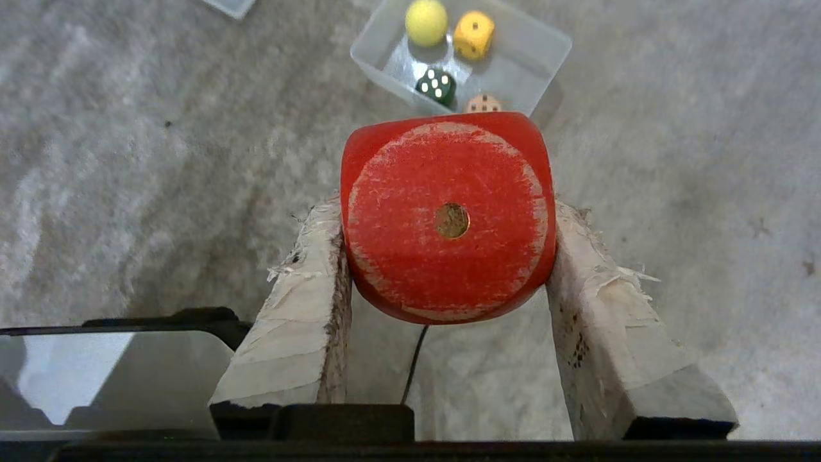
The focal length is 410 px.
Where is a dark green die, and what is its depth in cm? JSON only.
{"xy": [436, 85], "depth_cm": 59.3}
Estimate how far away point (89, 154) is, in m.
0.681
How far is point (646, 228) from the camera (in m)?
0.604
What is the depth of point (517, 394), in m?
0.594
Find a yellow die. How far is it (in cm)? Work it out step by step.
Position in the image: (473, 34)
Edge pixels: (454, 30), (492, 40)
Apparent span = √((492 - 454)² + (40 - 30)²) = 39 px
Actual span ≈ 5.7 cm
Depth = focal length × actual span / apparent span = 410 × 5.7 / 39 = 59.9 cm
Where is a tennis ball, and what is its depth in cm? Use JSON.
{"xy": [426, 21], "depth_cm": 60.2}
